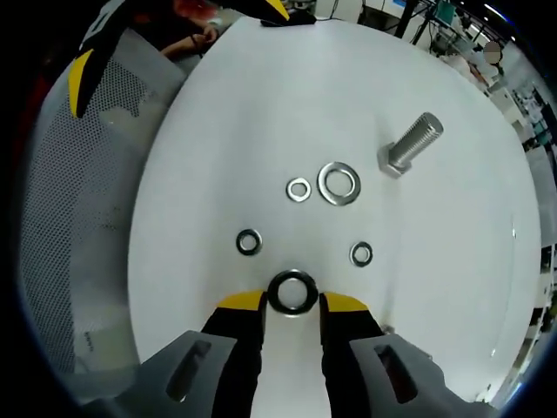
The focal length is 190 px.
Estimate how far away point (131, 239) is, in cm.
13.3
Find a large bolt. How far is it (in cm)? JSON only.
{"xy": [395, 157], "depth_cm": 12.7}
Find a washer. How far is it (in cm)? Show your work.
Pixel: (339, 200)
Edges: (322, 167), (355, 200)
Size in the image = √((355 - 322)² + (200 - 167)²) = 47 px
Actual size ≈ 3.7 cm
Distance = focal length · actual size / size in the image = 190 · 3.7 / 47 = 15.0 cm
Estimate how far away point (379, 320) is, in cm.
11.8
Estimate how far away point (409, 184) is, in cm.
14.3
